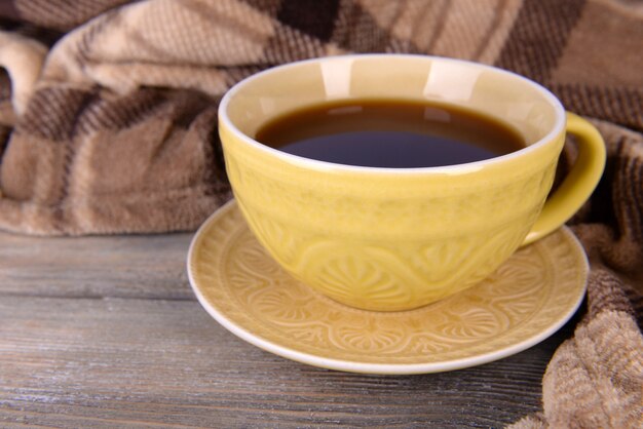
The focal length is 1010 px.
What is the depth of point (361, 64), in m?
0.418
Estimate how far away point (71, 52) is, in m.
0.478
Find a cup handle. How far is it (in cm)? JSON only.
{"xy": [573, 180], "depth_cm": 39.6}
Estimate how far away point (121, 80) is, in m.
0.473
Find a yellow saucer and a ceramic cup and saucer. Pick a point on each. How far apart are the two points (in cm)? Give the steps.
Yellow saucer: at (382, 334), depth ≈ 35.5 cm
Ceramic cup and saucer: at (394, 227), depth ≈ 33.0 cm
Gap across the image ≈ 3.8 cm
Depth gap = 35.5 − 33.0 = 2.5 cm
Total distance = √(gap across the image² + depth gap²) = √(3.8² + 2.5²) = 4.5 cm
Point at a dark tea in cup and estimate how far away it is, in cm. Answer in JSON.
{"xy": [390, 134], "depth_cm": 40.2}
